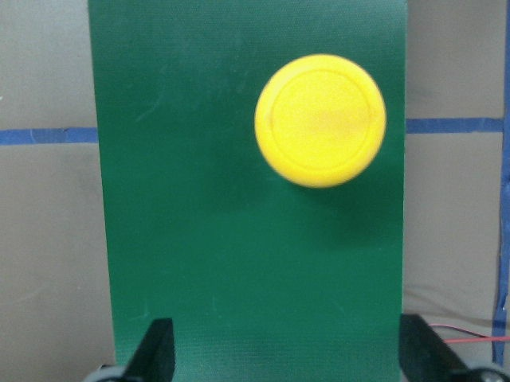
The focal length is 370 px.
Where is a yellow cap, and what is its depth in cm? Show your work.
Position in the image: (320, 118)
Edges: (320, 54), (320, 187)
Apparent size = 187 − 54 = 133 px
True size ≈ 5.1 cm
Depth = focal length × true size / apparent size = 370 × 5.1 / 133 = 14.2 cm
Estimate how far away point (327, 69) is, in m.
0.139
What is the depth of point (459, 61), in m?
0.245
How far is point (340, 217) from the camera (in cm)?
18.4
